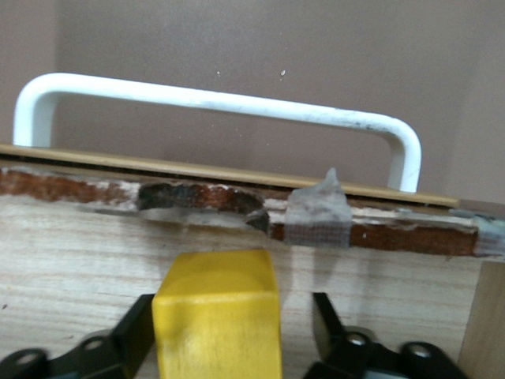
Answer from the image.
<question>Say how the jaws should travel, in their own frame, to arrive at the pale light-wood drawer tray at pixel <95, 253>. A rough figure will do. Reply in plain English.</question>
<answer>About 7 cm left, 3 cm up and 0 cm back.</answer>
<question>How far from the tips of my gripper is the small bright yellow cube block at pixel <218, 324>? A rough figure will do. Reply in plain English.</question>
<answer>Something like 5 cm.</answer>
